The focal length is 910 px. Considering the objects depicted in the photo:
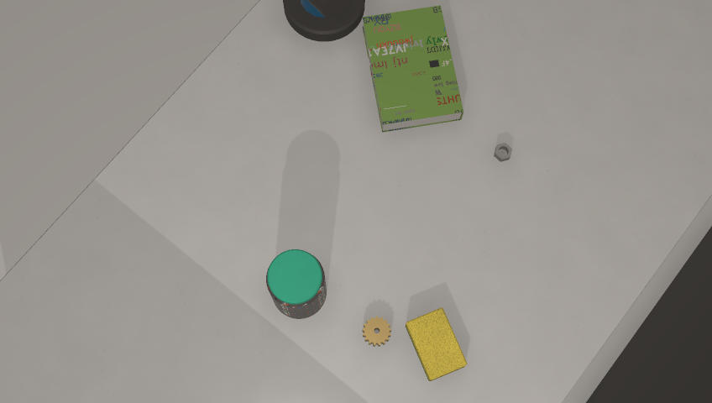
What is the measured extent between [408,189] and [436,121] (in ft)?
0.409

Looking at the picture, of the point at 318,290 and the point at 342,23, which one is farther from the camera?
the point at 342,23

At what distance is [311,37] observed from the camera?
1.540 meters

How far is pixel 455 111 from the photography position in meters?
1.481

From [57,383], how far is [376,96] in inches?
26.69

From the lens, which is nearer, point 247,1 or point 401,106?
point 401,106

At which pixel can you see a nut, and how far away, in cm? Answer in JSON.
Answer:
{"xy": [503, 147], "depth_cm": 149.3}

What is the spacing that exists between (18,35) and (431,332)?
143.4 centimetres

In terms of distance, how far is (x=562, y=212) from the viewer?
147.1 centimetres

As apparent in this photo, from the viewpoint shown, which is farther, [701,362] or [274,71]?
[274,71]

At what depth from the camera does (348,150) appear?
4.917 feet

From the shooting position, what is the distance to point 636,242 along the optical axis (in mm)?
1458

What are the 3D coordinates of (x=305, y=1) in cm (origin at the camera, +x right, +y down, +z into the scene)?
(-8.3, -32.8, 149.8)

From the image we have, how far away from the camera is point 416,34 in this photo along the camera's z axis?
1519 millimetres

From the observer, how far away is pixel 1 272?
2.100 metres

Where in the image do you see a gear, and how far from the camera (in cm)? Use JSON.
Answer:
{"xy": [376, 326], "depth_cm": 139.9}

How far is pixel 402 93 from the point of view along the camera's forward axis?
4.886 ft

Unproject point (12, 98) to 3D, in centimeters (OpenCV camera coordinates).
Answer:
(-83.6, -25.0, 222.0)
